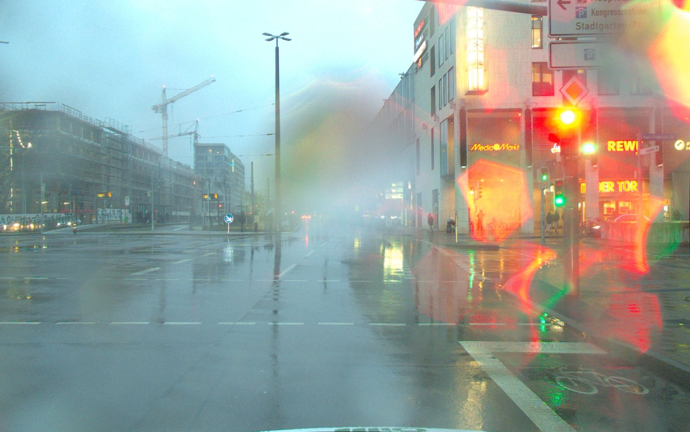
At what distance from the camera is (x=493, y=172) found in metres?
48.6

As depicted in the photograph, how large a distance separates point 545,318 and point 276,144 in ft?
126

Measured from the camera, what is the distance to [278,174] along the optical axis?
45.5m

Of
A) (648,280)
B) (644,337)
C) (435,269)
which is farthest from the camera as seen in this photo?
(435,269)

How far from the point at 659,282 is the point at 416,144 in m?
51.0

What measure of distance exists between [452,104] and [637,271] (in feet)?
108

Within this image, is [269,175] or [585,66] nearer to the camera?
[585,66]

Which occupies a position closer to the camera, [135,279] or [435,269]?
[135,279]

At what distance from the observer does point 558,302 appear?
10.0m

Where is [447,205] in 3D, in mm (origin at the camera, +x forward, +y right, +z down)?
(51103, 8532, -594)

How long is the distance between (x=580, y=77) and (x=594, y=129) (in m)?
37.6

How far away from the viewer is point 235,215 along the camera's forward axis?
3927cm

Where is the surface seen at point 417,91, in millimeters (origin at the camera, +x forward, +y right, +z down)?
(61857, 7067, -12237)

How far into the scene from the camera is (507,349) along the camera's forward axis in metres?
6.62

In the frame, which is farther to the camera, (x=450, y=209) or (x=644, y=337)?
(x=450, y=209)

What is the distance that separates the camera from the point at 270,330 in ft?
24.6

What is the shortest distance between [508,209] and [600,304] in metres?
42.4

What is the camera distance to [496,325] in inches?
313

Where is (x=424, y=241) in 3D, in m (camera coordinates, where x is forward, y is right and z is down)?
(56.65, 7.17, 2.70)

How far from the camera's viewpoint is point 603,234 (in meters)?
27.6

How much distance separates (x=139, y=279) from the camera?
41.3 feet

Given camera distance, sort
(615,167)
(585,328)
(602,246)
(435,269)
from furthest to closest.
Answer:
(435,269) → (615,167) → (602,246) → (585,328)

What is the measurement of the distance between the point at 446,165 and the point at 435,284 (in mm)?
11275
